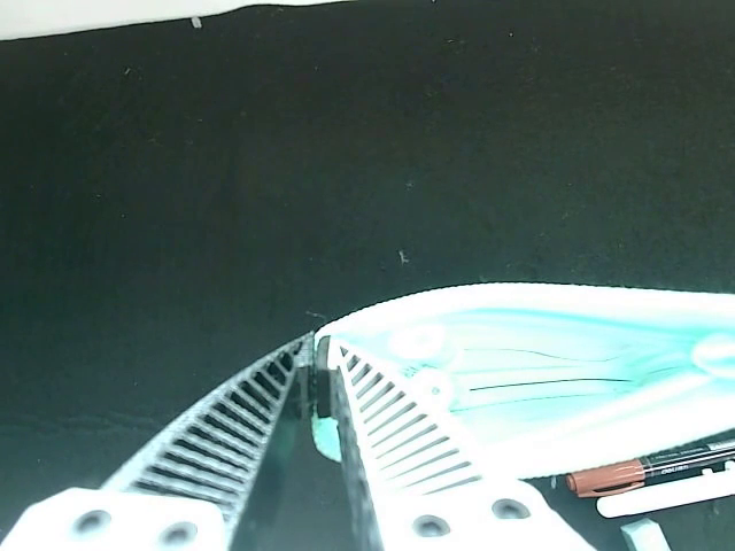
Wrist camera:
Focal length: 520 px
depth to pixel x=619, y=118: 0.29 m
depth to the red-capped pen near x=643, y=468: 0.26 m
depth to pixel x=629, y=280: 0.29 m
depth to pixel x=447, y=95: 0.30 m
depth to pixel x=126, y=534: 0.07 m
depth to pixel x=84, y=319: 0.30 m
